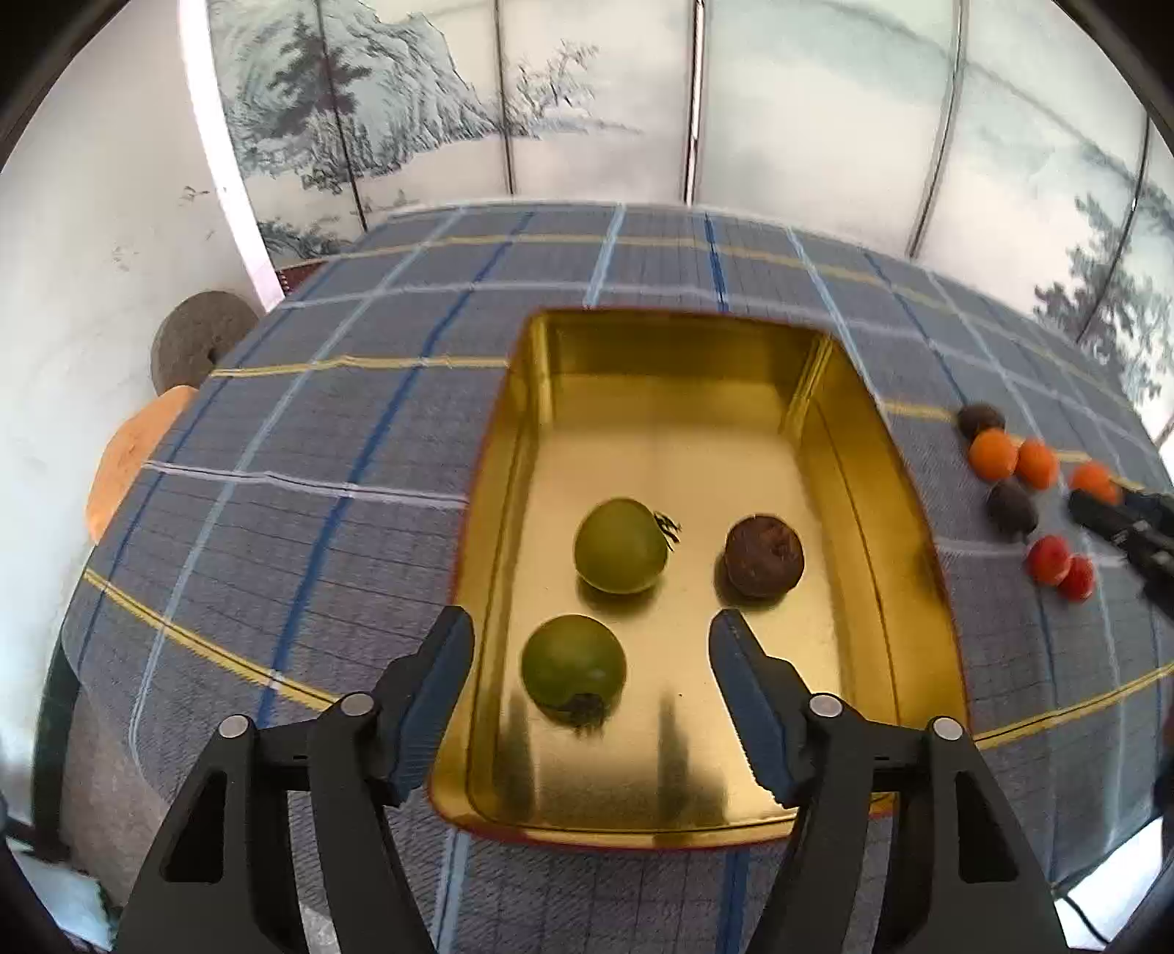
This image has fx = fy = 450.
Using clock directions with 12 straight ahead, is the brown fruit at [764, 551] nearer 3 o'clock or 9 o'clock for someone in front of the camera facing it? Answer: 9 o'clock
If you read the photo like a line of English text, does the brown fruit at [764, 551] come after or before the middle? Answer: After
